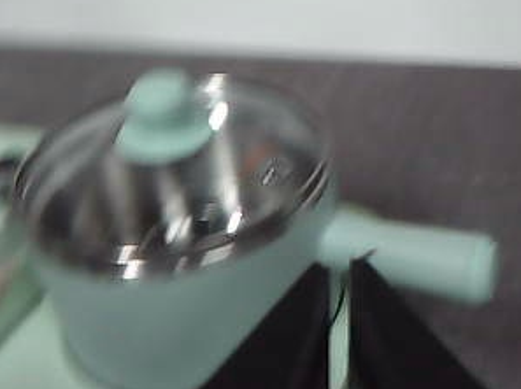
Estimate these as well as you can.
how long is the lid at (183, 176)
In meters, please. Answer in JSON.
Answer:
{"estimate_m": 0.144}
